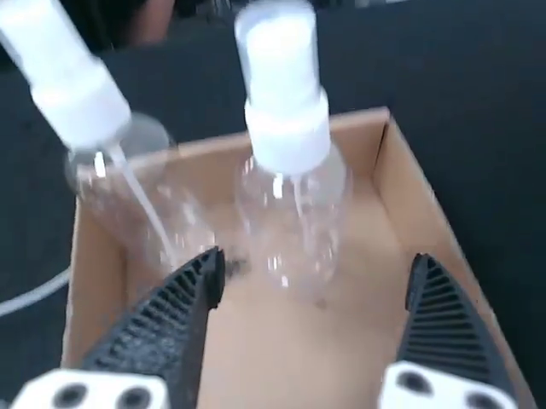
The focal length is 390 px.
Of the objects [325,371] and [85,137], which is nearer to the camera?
[85,137]

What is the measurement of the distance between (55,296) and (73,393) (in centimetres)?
15.1

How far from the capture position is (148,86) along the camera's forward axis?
267 mm

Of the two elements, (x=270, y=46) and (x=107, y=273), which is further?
(x=107, y=273)

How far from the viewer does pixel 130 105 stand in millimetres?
262

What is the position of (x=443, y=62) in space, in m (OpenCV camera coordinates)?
(0.123, -0.096, 0.273)

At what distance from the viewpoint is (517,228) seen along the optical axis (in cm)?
19.8

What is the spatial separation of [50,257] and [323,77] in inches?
8.21

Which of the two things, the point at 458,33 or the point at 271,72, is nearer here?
the point at 271,72

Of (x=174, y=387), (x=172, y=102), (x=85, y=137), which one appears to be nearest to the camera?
(x=174, y=387)

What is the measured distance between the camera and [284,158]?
109 millimetres

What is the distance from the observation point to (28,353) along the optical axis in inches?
7.56

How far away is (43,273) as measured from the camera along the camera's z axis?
0.211 metres

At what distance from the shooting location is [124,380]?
76 millimetres

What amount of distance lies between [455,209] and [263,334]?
0.121 m

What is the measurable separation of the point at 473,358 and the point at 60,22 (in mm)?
131

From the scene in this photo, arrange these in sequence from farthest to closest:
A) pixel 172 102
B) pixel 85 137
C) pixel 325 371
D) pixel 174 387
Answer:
pixel 172 102 → pixel 325 371 → pixel 85 137 → pixel 174 387

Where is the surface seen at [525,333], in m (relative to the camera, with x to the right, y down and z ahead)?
(0.117, 0.061, 0.175)

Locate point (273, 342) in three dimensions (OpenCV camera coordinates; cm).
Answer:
(0.3, 6.8, 18.4)

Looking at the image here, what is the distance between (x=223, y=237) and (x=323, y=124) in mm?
120

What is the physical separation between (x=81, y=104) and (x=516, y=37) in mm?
294

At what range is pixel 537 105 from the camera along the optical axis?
9.36 inches

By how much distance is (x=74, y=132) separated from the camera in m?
0.121
